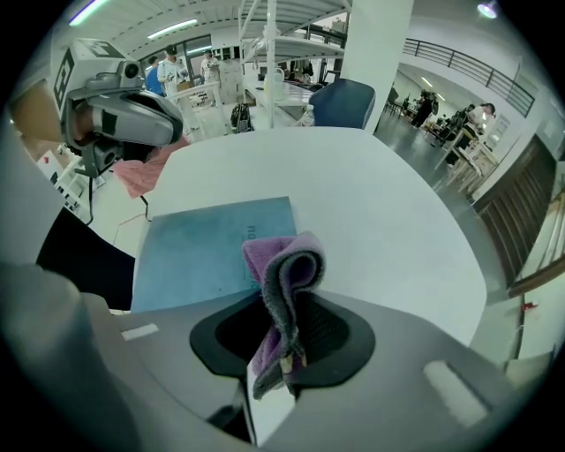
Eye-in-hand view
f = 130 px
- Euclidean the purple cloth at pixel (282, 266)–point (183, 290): 11.5cm
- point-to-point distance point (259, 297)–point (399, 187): 31.5cm
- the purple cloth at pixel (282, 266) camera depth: 9.4cm
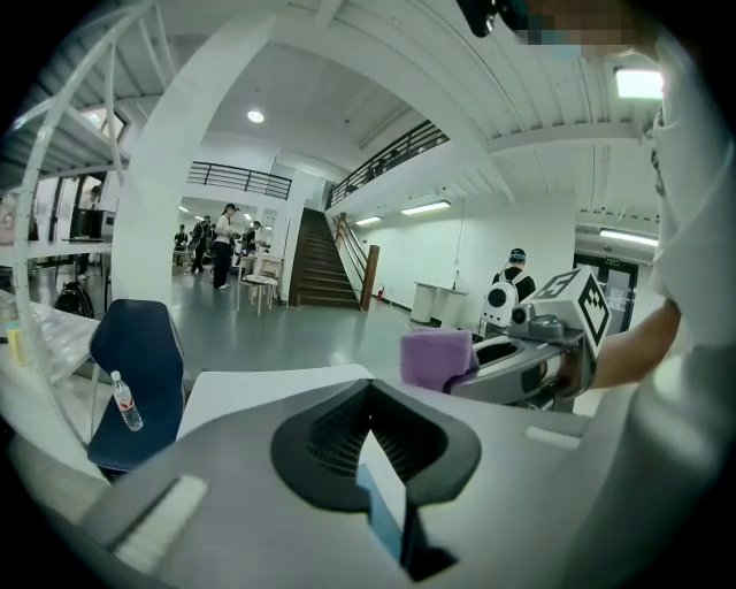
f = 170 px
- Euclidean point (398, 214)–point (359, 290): 211.9cm
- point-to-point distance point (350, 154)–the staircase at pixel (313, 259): 440.3cm
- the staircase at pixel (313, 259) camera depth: 358.6cm
